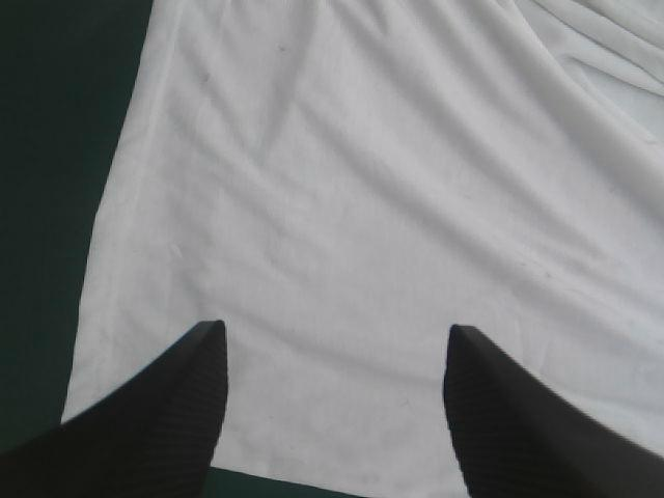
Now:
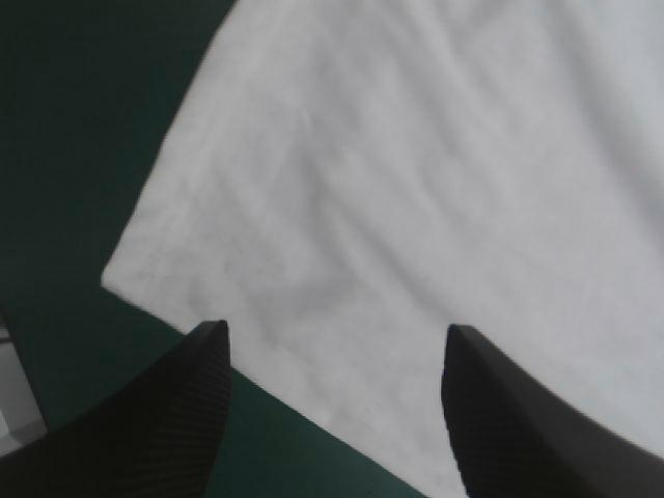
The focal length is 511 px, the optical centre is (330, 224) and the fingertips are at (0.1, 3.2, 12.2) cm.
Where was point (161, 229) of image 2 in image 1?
[95, 373]
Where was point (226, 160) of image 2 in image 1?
[129, 301]
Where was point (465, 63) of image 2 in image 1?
[268, 172]
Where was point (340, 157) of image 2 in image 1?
[207, 267]
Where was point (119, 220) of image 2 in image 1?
[64, 378]
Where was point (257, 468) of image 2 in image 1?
out of view
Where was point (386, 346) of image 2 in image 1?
[288, 392]
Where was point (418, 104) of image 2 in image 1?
[247, 211]
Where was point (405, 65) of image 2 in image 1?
[229, 189]
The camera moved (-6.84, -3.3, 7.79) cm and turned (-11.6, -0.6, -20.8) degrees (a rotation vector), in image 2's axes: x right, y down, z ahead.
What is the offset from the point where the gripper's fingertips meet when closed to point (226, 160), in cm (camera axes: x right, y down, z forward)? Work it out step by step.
Match in image 1: (129, 301)
Lens distortion: small
Without the rotation = (129, 301) rotated by (11.6, 0.6, 20.8) degrees = (139, 124)
Shift in x = 139 - 226 = -87 px
Pixels from centre = 139 - 330 = -191 px
Depth = (focal length * move right - pixels from centre * move ahead) / shift = (511 * (-6.84) - (-191) * 7.79) / (-87) = (-3495.24 - (-1487.89)) / (-87) = -2007.35 / (-87) = 23.1 cm
Right of the camera = (x - centre x) * depth / focal length = (226 - 330) * 23.1 / 511 = -4.7 cm
Down from the camera = (y - centre y) * depth / focal length = (160 - 224) * 23.1 / 511 = -2.9 cm
From the fingertips = (right, down, depth) - fingertips = (-4.7, -2.9, 23.1) - (0.1, 3.2, 12.2) = (-4.8, -6.1, 10.9) cm
Between the fingers? no
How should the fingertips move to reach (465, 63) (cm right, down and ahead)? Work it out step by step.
Match in image 1: (268, 172)
Lens distortion: small
Without the rotation = (268, 172) rotated by (11.6, 0.6, 20.8) degrees = (313, 47)
Shift in x = 313 - 465 = -152 px
Pixels from centre = 313 - 330 = -17 px
Depth = (focal length * move right - pixels from centre * move ahead) / shift = (511 * (-6.84) - (-17) * 7.79) / (-152) = (-3495.24 - (-132.43)) / (-152) = -3362.81 / (-152) = 22.1 cm
Right of the camera = (x - centre x) * depth / focal length = (465 - 330) * 22.1 / 511 = 5.8 cm
Down from the camera = (y - centre y) * depth / focal length = (63 - 224) * 22.1 / 511 = -7.0 cm
From the fingertips = (right, down, depth) - fingertips = (5.8, -7.0, 22.1) - (0.1, 3.2, 12.2) = (5.7, -10.2, 9.9) cm
Between the fingers? no
